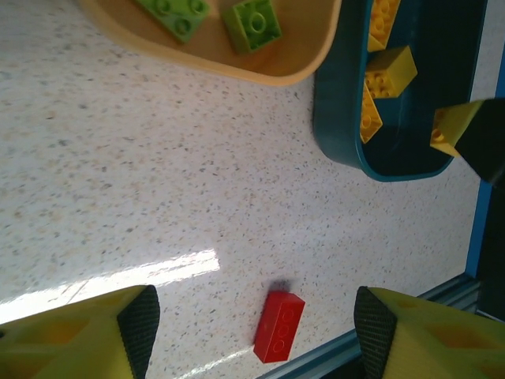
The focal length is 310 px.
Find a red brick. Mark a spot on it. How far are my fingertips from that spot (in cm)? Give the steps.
Where the fingertips would meet: at (256, 301), depth ≈ 9.3 cm
Red brick: at (279, 326), depth ≈ 29.5 cm
Forward = object depth - fingertip depth = 29.5 - 9.3 = 20.2 cm
Right of the fingertips ≈ 2.5 cm
Down from the fingertips ≈ 9.8 cm
Distance = sqrt(forward^2 + right^2 + down^2) = sqrt(20.2^2 + 2.5^2 + 9.8^2) = 22.6 cm
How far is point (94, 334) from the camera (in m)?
0.062
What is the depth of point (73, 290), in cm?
21.4
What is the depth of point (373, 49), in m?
0.289
